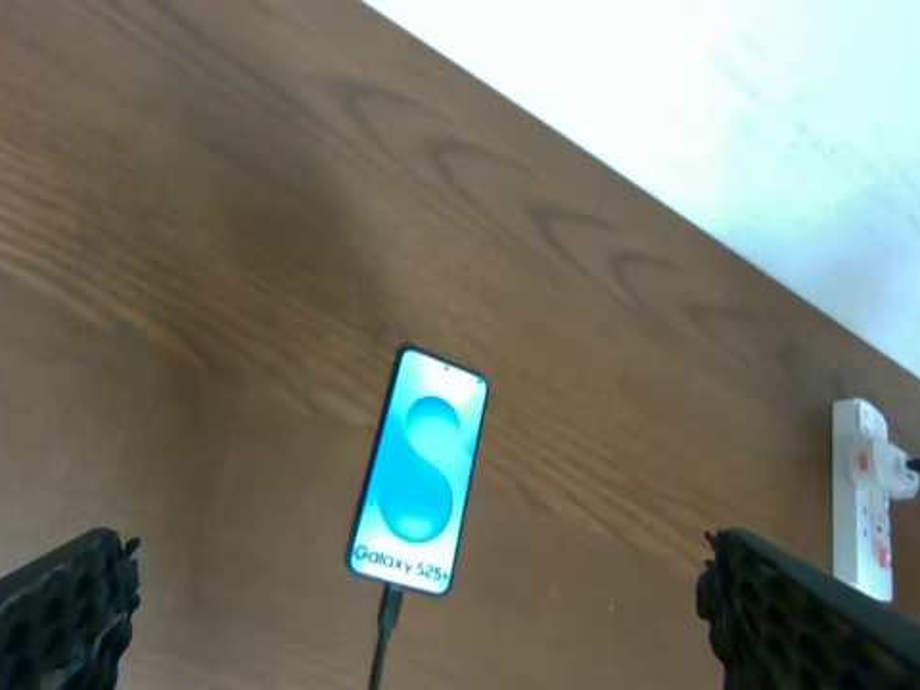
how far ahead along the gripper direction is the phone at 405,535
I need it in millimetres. 238mm
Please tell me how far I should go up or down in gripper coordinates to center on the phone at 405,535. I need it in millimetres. down: 216mm
